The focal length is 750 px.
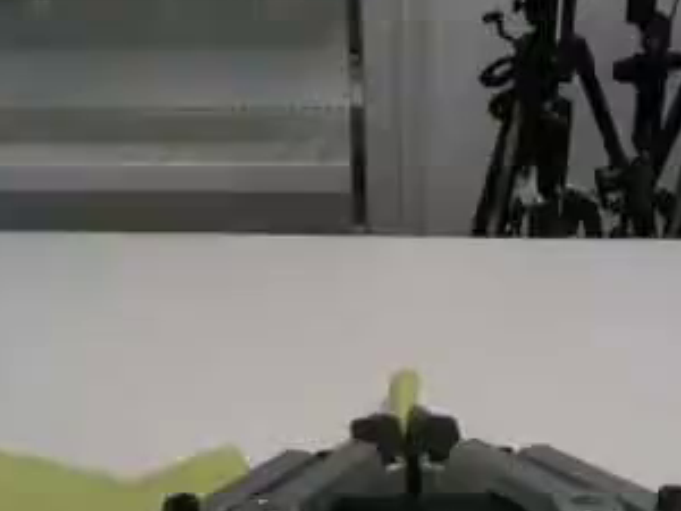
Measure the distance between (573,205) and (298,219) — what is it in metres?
0.546

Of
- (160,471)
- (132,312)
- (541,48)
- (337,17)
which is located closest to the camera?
(160,471)

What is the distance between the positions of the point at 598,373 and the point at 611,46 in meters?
1.168

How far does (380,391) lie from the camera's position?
368 millimetres

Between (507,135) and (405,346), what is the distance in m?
0.825

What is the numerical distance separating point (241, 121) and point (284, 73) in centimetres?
13.3

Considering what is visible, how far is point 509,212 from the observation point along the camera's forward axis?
1.071 metres

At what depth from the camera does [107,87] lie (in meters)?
1.426

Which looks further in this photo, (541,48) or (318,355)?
(541,48)

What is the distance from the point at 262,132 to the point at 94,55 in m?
0.405

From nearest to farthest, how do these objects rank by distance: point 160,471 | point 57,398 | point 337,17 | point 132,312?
point 160,471, point 57,398, point 132,312, point 337,17

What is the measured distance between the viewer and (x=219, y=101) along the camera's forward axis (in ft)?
4.580

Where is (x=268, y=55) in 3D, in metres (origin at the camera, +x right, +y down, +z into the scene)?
(-0.125, -0.353, 1.352)

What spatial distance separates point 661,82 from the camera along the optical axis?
3.322 feet

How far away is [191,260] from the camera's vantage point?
1.792 ft

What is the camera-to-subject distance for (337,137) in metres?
1.170

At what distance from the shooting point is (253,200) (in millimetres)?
1407

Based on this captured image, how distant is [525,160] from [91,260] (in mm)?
682

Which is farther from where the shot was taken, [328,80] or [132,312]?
[328,80]

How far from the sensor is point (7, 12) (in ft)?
4.627

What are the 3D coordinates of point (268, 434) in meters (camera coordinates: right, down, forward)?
(-0.032, 0.081, 0.339)

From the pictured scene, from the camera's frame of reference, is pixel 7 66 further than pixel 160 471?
Yes

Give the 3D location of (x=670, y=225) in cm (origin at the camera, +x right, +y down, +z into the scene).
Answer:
(47.9, -4.3, 106.2)
